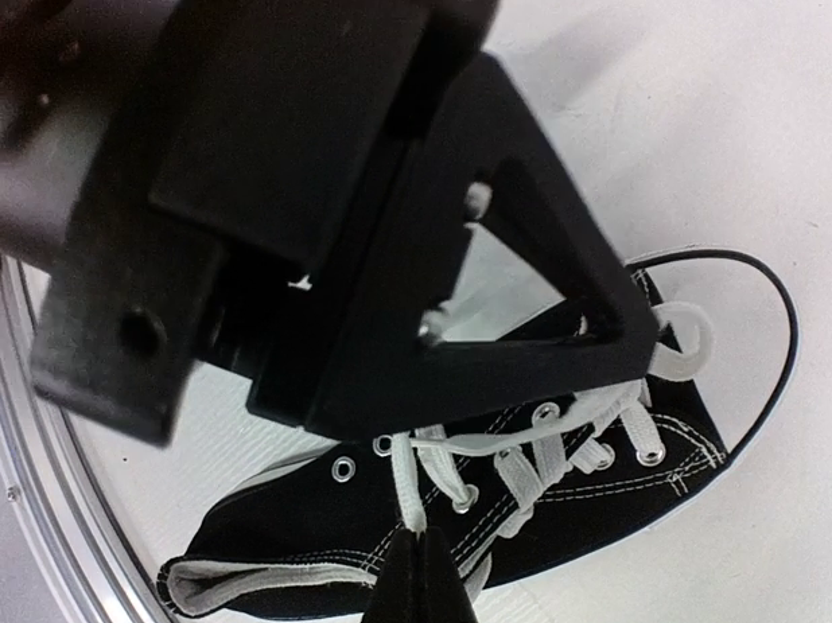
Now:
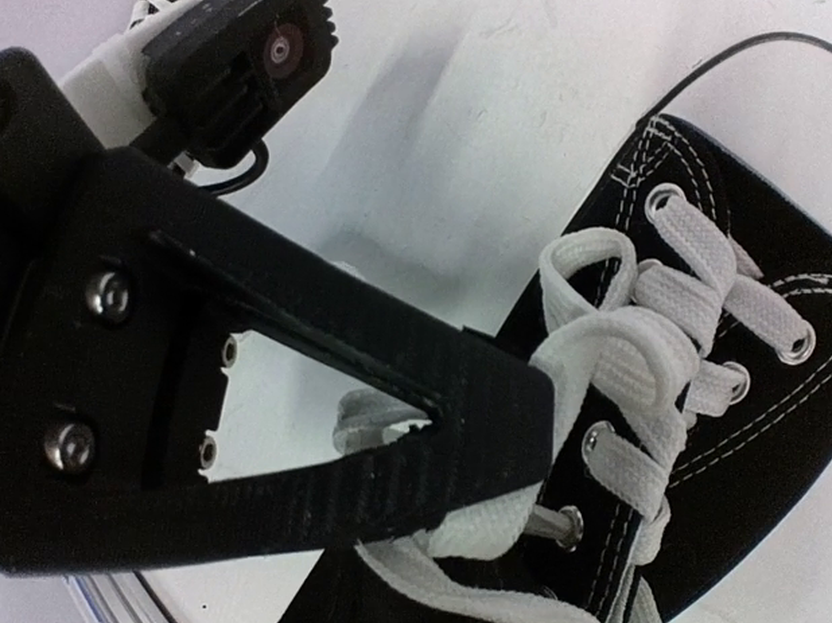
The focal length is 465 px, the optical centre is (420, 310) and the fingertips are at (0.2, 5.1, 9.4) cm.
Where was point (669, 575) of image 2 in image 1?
[512, 555]
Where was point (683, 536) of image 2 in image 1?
[533, 531]
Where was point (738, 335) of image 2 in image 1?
[619, 433]
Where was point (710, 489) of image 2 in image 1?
[560, 512]
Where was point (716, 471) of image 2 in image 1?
[569, 504]
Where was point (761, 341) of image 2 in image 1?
[630, 443]
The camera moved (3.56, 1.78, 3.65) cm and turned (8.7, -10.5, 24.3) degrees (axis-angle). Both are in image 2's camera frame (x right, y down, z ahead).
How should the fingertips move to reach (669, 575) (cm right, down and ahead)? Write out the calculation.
In image 1: (512, 555)
Lens distortion: too large to triangulate
Depth by eye ≈ 8.1 cm
Right of the camera ≈ 5.5 cm
Down from the camera ≈ 5.9 cm
From the fingertips = (right, down, depth) − fingertips = (5.5, 5.9, 8.1) − (0.2, 5.1, 9.4) = (5.3, 0.8, -1.3) cm
Between the fingers? no
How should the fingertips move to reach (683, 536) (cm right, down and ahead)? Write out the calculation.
In image 1: (533, 531)
Lens distortion: too large to triangulate
Depth by eye ≈ 8.1 cm
Right of the camera ≈ 5.7 cm
Down from the camera ≈ 4.9 cm
From the fingertips = (right, down, depth) − fingertips = (5.7, 4.9, 8.1) − (0.2, 5.1, 9.4) = (5.5, -0.2, -1.3) cm
Between the fingers? no
